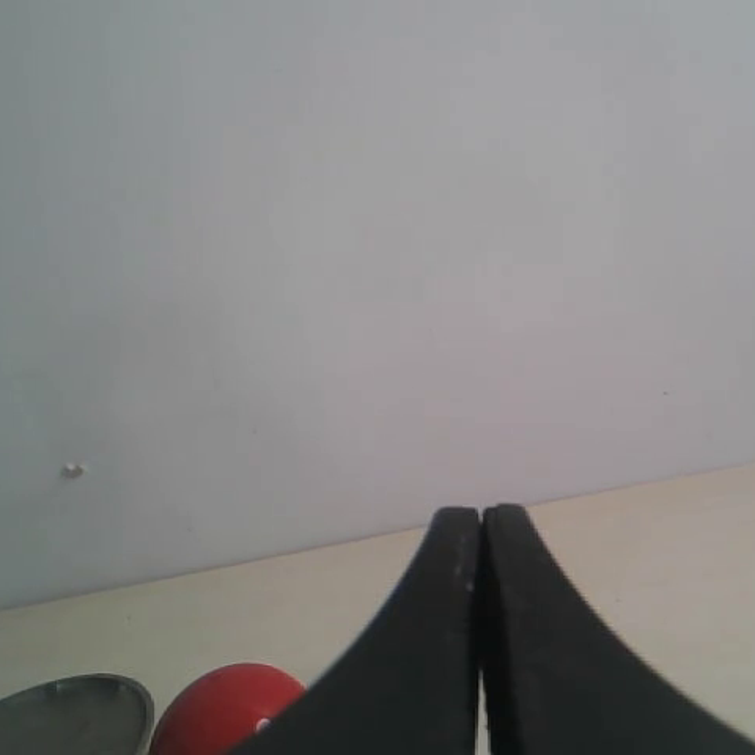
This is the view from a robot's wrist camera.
| alignment offset from the tool axis to the red button @ 224,705 (centimetres; use signs: + is right and down) | (-12.9, 24.5) |
| fingertip plane to the red button @ 224,705 (centimetres) | 22.0 |
